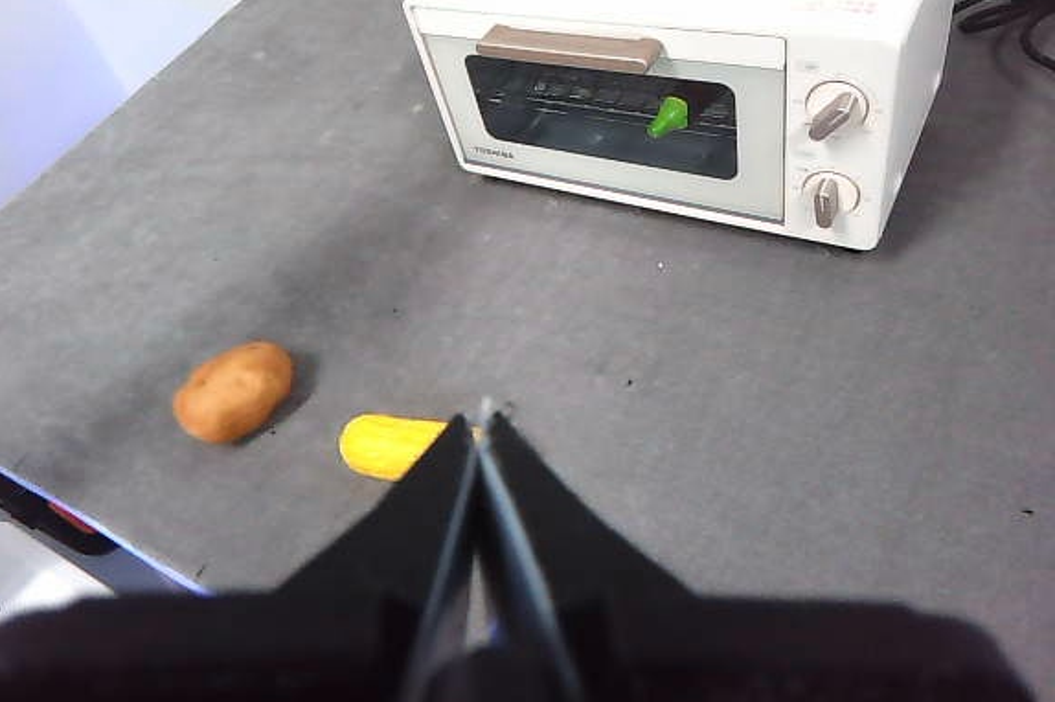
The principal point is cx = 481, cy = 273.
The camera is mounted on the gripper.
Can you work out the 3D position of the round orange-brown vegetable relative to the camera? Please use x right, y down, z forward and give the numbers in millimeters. -187, 88, 623
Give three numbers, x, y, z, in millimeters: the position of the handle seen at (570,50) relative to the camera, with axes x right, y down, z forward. 61, -152, 565
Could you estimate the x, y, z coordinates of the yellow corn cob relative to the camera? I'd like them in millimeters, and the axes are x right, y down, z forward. -68, 119, 571
